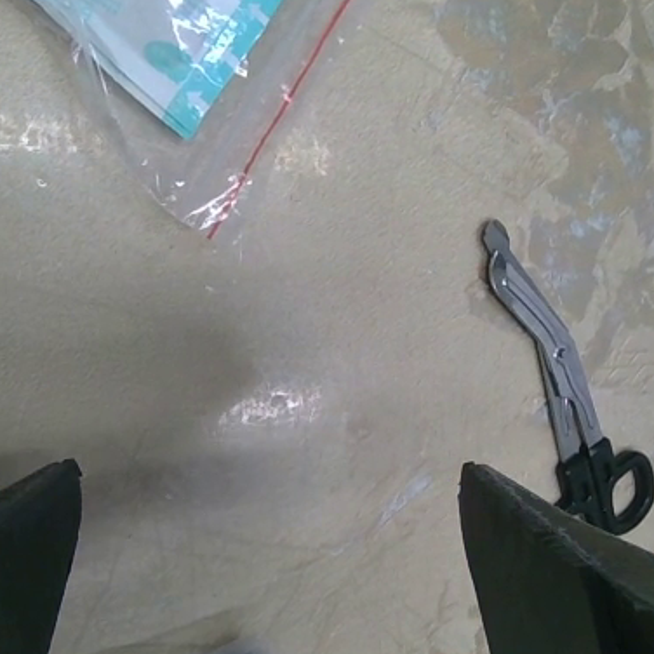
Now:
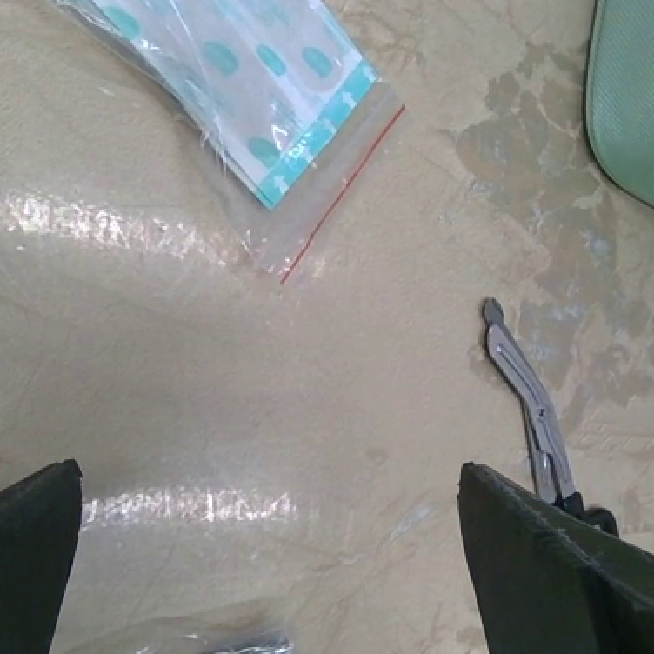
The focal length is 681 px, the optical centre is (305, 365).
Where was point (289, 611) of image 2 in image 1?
[266, 616]
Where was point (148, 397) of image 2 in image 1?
[55, 399]
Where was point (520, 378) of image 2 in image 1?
[533, 314]
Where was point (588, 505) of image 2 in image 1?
[618, 449]
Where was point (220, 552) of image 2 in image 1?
[172, 566]
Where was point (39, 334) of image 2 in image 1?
out of view
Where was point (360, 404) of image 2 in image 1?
[333, 371]
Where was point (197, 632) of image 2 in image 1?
out of view
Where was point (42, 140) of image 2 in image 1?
out of view
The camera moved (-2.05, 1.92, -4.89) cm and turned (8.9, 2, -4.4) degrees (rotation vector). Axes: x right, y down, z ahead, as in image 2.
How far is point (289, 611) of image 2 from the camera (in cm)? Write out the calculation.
Match in image 1: (266, 616)
Lens distortion: small
Corrected for the turn = (266, 616) rotated by (-8.9, -2, 4.4) degrees = (213, 740)
Parallax in y = 740 - 611 = 129 px
Pixels from centre = 740 - 365 = 375 px
Depth = (focal length × move down - pixels from centre × move ahead) / parallax = (681 × 1.92 - 375 × (-4.89)) / 129 = (1307.52 - (-1833.75)) / 129 = 3141.27 / 129 = 24.4 cm
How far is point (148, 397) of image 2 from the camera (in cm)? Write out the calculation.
Match in image 1: (55, 399)
Lens distortion: small
Corrected for the turn = (55, 399) rotated by (-8.9, -2, 4.4) degrees = (17, 487)
Parallax in x = 17 - 148 = -131 px
Pixels from centre = 17 - 305 = -288 px
Depth = (focal length × move right - pixels from centre × move ahead) / parallax = (681 × (-2.05) - (-288) × (-4.89)) / (-131) = (-1396.05 - 1408.32) / (-131) = -2804.37 / (-131) = 21.4 cm
